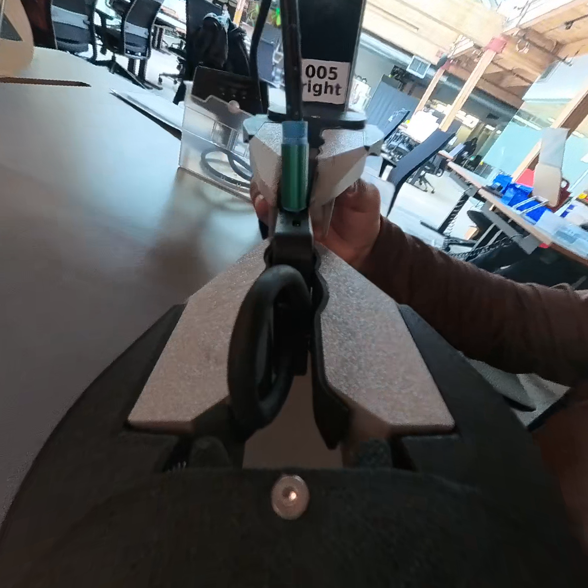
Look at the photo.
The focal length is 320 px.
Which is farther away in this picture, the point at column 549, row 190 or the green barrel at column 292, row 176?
The point at column 549, row 190 is farther.
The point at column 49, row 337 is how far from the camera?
Around 17.8 cm.
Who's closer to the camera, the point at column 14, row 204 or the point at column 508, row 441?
I'd say the point at column 508, row 441.
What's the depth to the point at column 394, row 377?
Depth: 7.4 cm.
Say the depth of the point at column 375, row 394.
7.1 cm from the camera.
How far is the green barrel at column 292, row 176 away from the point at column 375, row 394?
Close to 8.5 cm.
